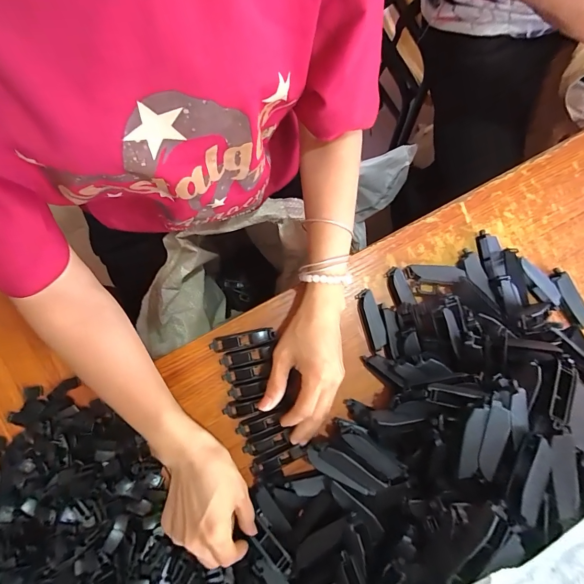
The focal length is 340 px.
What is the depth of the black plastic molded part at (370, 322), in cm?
39.7
